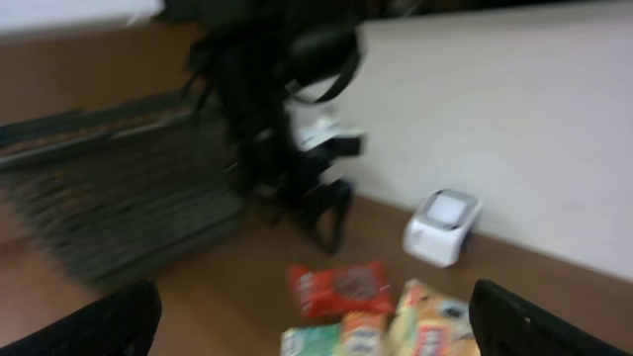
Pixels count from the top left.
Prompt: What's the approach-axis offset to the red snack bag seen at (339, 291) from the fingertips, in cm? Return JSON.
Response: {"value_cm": 29}

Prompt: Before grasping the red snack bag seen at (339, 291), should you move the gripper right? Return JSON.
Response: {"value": true}

